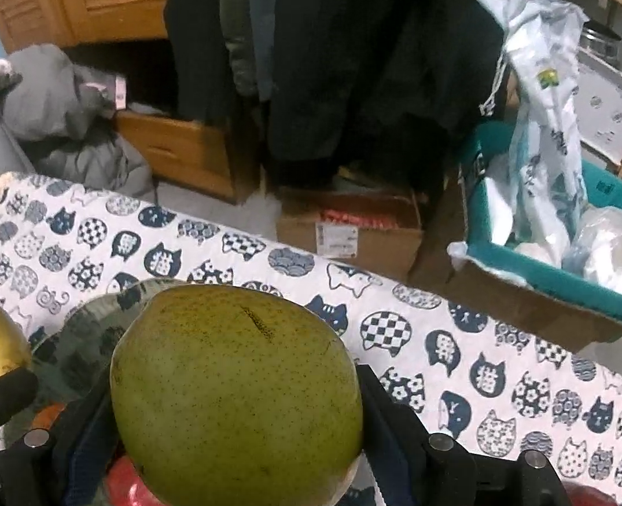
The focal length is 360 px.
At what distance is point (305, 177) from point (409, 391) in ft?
1.892

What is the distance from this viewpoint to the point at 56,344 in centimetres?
22.6

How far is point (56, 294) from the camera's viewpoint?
0.293 meters

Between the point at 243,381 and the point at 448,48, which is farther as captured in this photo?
the point at 448,48

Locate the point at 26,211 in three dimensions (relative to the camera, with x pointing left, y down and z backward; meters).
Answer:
(0.351, -0.061, -0.343)

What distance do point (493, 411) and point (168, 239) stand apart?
1.074 feet

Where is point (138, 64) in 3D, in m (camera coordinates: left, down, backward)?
(0.429, -0.516, -0.777)

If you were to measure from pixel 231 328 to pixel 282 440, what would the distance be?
0.028 meters

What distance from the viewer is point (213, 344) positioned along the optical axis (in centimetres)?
7.5

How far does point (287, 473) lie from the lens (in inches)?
2.69

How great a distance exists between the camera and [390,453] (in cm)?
7.5

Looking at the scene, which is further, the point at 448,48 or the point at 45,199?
the point at 448,48

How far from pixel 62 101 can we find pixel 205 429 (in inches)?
29.63

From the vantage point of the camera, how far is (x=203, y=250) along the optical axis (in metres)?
0.313

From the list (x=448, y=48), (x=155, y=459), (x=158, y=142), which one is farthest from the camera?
(x=158, y=142)

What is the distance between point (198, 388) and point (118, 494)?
0.161 meters

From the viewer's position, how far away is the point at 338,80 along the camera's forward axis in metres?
0.417

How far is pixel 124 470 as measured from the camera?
159mm

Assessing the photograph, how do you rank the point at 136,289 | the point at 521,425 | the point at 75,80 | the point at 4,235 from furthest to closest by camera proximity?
the point at 75,80 > the point at 4,235 > the point at 136,289 > the point at 521,425

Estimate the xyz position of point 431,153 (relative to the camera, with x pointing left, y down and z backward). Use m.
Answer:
(-0.195, -0.156, -0.528)

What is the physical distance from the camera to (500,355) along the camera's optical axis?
0.263 m

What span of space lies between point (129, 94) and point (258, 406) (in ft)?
3.077

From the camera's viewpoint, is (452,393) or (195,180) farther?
(195,180)
